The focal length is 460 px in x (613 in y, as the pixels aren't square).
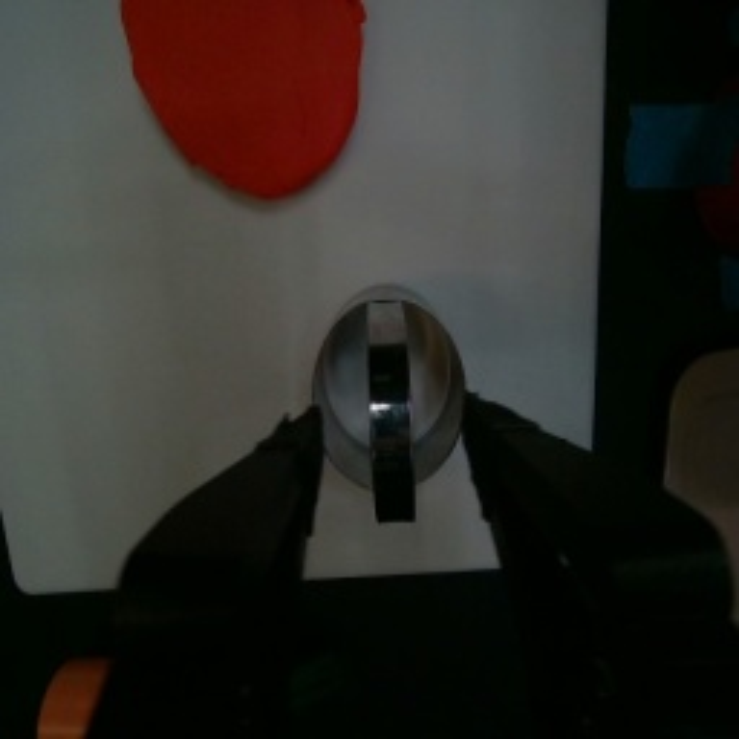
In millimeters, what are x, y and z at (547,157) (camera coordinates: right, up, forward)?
(72, 65, 186)

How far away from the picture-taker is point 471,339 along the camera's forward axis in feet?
0.65

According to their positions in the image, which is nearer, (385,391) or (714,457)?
(385,391)

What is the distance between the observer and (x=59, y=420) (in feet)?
0.66

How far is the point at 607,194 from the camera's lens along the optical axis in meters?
0.19

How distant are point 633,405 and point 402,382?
5.00 inches

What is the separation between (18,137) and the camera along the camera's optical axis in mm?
182

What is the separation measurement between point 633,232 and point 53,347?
25.3 cm

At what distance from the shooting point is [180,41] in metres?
0.17

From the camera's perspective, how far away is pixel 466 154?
18.5 centimetres

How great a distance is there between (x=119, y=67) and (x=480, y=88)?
0.14m

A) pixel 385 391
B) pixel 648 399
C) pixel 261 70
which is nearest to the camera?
pixel 385 391

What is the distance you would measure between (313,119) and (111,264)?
9.7 cm

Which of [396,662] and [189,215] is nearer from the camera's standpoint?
[189,215]

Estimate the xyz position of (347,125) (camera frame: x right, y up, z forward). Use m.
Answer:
(-0.009, 0.071, 0.177)

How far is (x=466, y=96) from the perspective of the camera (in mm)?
182

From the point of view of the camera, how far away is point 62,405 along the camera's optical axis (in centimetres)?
19.9

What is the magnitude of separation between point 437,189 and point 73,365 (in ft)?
0.55

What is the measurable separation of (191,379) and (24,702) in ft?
0.52

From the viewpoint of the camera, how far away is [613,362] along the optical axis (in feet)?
0.66

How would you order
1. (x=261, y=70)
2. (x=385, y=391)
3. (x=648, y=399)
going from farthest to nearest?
(x=648, y=399), (x=261, y=70), (x=385, y=391)

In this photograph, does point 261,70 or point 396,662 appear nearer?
point 261,70

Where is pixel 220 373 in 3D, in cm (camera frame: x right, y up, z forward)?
(-6.6, -0.2, 19.8)
